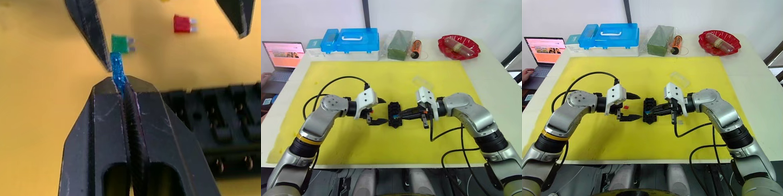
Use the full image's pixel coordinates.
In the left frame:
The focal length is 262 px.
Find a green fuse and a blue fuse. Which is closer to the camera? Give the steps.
Green fuse: at (120, 44), depth ~ 21.5 cm
Blue fuse: at (117, 72), depth ~ 10.0 cm
Comparison: 10.0 < 21.5
Closer: blue fuse
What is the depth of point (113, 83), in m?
0.089
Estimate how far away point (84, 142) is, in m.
0.065
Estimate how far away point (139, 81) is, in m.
0.091
